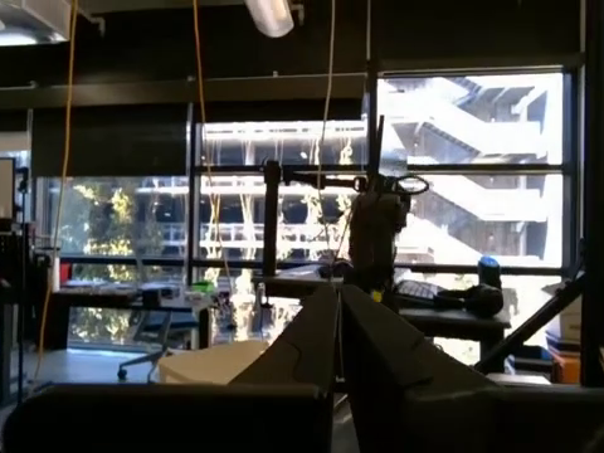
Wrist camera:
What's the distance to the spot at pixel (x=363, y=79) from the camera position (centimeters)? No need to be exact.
Close to 314 centimeters.
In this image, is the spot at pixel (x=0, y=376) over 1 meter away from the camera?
Yes.
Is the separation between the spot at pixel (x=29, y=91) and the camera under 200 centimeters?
No.
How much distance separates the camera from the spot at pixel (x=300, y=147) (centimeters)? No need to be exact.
About 323 centimeters from the camera.
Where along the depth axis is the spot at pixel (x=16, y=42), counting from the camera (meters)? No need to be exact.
I'd estimate 3.15 meters.
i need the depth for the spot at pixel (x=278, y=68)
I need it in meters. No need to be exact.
Somewhere near 3.19 meters.
